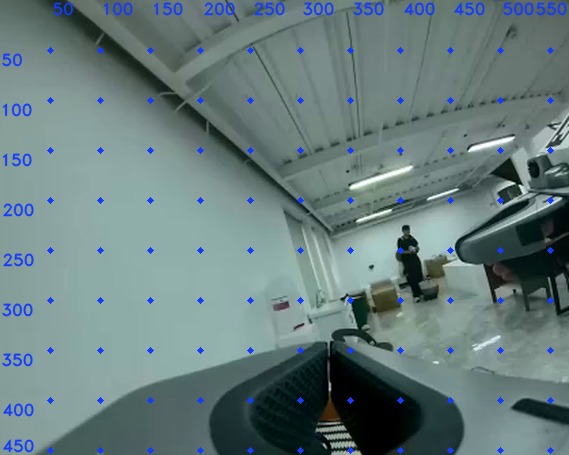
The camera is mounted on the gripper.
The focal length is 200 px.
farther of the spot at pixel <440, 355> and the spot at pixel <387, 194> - The spot at pixel <387, 194>.
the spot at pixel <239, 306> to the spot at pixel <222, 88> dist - 1.88m.
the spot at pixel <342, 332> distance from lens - 1.98m.
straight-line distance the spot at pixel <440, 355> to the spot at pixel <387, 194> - 4.07m.
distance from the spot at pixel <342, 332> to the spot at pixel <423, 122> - 3.17m.
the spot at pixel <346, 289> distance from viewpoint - 5.24m.
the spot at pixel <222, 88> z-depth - 1.72m.
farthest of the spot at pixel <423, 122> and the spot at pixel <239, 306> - The spot at pixel <423, 122>.
